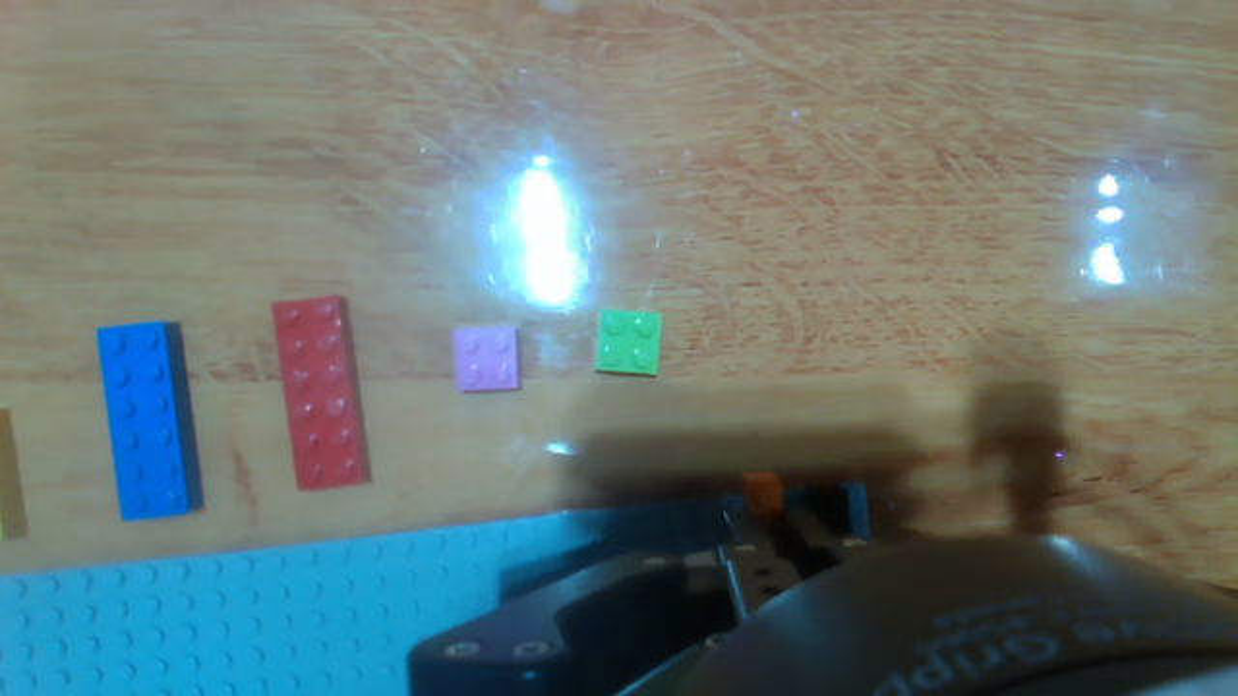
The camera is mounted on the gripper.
> On a mirror-reversed display of this view, which side of the blue brick located at (140,347) would the green brick located at (629,329) show up on, right or left?
left
> To switch this shot from landscape to portrait, suppose you rotate it a quarter turn to the right, clockwise. Would the small pink brick located at (488,350) then sit above or below the blue brick located at (140,347)?
below
